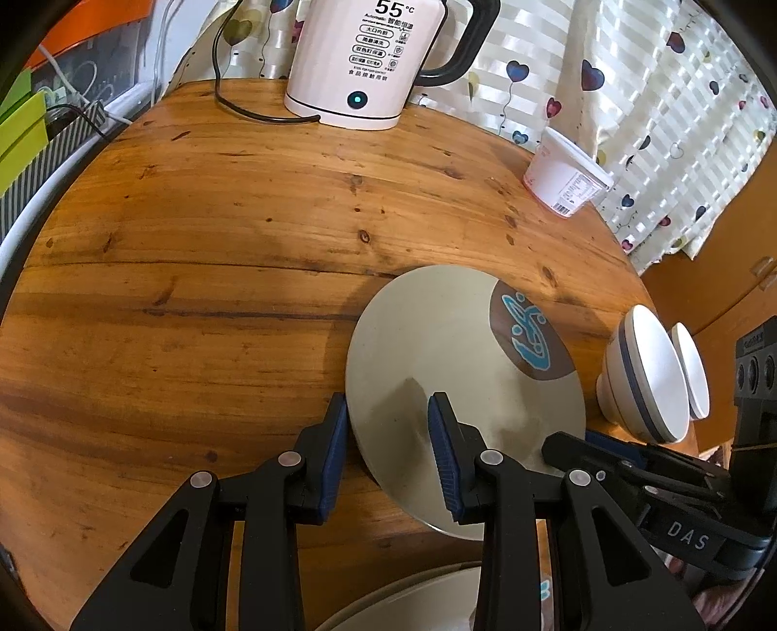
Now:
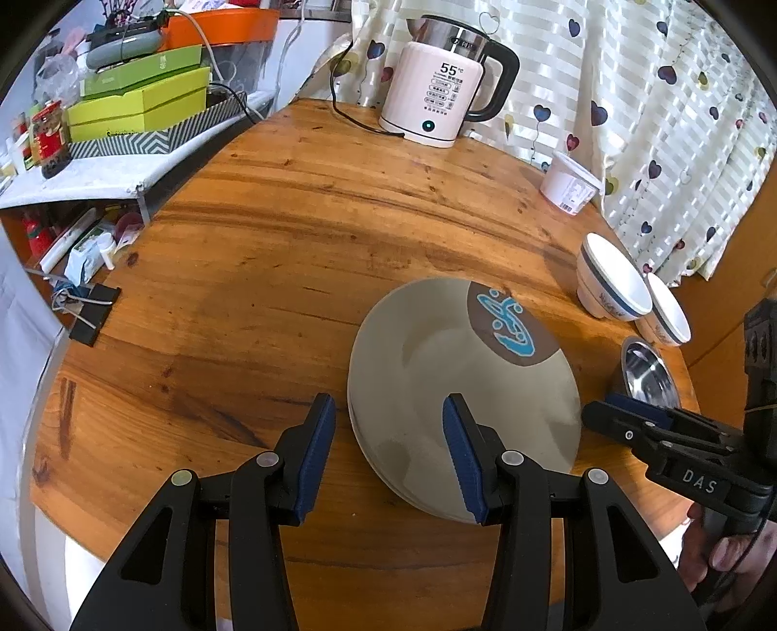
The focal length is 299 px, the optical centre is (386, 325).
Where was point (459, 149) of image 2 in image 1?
[406, 128]
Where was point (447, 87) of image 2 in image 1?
[386, 37]
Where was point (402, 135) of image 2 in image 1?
[317, 118]
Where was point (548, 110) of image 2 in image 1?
[525, 68]
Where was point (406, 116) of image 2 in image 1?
[322, 89]
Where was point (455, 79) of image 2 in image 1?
[401, 24]
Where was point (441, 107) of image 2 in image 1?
[377, 68]
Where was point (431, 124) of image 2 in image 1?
[362, 96]
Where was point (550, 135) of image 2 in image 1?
[527, 98]
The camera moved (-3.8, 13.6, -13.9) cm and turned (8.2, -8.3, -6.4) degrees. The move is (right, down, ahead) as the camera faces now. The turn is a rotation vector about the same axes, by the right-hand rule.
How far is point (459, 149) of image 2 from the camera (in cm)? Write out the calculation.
In image 1: (406, 128)
Lens distortion: too large to triangulate
Estimated depth ≈ 47.6 cm
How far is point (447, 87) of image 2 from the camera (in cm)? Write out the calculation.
In image 1: (386, 37)
Lens distortion: too large to triangulate
Estimated depth ≈ 35.1 cm
